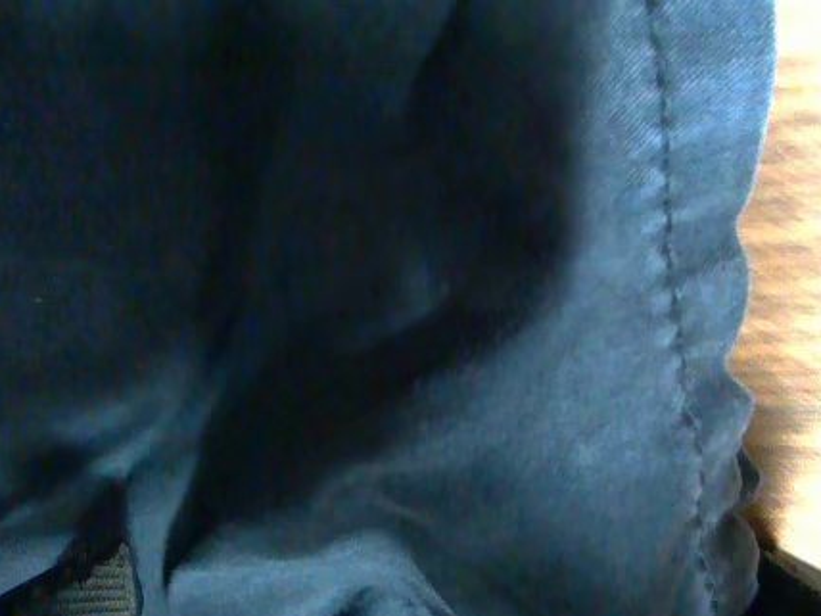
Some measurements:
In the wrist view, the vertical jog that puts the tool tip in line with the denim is 4.5 centimeters up.
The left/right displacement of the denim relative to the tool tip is 2.1 centimeters left.
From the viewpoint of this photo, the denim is 8.6 centimeters away.
